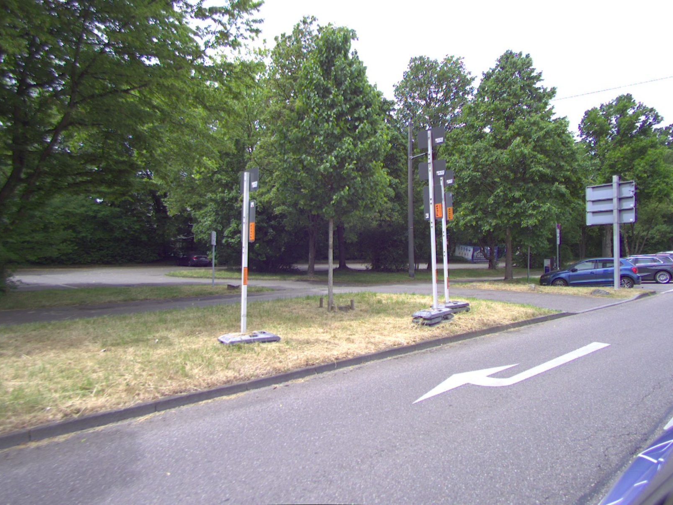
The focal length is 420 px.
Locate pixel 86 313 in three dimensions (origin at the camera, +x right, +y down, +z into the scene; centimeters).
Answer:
(-590, 138, 960)

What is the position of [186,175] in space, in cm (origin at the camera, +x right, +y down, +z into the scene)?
(-1062, -526, 2907)

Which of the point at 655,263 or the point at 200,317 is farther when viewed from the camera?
the point at 655,263

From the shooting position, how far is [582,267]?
63.8 ft

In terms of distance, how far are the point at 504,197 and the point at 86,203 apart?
32324 mm

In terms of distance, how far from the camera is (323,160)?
8.76m

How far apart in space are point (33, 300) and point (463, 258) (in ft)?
151

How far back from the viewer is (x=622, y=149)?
103 ft

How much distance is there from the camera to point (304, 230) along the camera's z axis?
78.9ft

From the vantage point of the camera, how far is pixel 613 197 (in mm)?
17714

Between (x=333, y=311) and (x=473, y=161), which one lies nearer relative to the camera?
(x=333, y=311)

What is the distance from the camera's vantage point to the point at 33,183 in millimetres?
11539

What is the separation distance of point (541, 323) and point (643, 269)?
1748 cm

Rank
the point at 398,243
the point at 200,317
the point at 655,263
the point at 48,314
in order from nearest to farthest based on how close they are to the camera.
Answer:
1. the point at 200,317
2. the point at 48,314
3. the point at 655,263
4. the point at 398,243

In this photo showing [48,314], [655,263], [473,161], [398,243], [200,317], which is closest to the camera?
[200,317]

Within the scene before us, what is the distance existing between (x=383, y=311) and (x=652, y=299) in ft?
35.1

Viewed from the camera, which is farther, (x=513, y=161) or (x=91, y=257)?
(x=91, y=257)

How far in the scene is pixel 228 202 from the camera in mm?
23487

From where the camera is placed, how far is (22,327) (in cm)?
726

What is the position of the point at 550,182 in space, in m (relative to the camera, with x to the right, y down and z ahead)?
(9.36, -2.94, 18.74)

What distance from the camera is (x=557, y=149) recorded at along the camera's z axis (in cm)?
1971

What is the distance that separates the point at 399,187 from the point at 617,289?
14132 mm

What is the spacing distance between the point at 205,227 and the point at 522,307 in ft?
61.4
